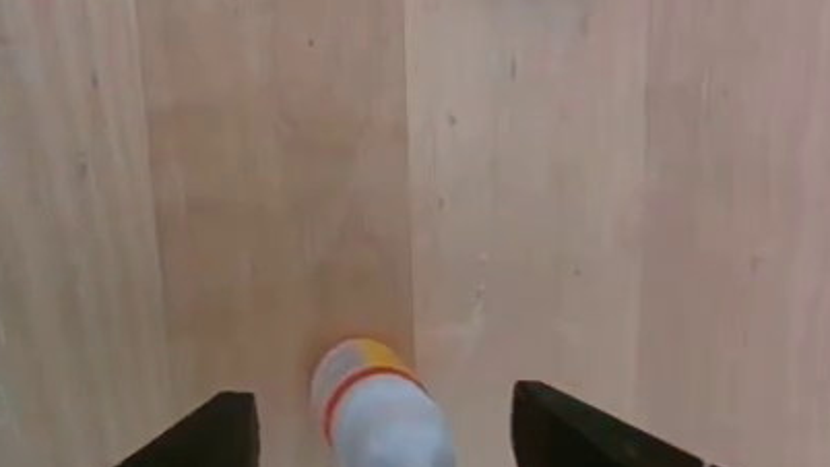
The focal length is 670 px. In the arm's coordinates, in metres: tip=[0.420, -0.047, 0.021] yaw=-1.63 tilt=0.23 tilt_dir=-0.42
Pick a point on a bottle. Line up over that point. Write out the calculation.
Bottle: pixel (382, 420)
Going straight down, the gripper lands at: (387, 405)
Error right in the picture ≈ -0.001 m
Error up in the picture ≈ -0.001 m
Picture right, in the arm's axes = (cos(yaw), sin(yaw)) = (cos(-1.63), sin(-1.63)) = (-0.059, -0.998)
Picture up, in the arm's axes = (-sin(yaw), cos(yaw)) = (0.998, -0.059)
Move = error right · picture right + error up · picture up = -0.001 · (-0.059, -0.998) + (-0.001) · (0.998, -0.059) = (-0.001, 0.001) m
Target = tip + move = (0.420, -0.047) + (-0.001, 0.001) = (0.419, -0.046) m
Length of the move = √((-0.001)² + 0.001²) = 0.001 m
Lined up already (within 0.02 m)? 0.001 < 0.02, so yes
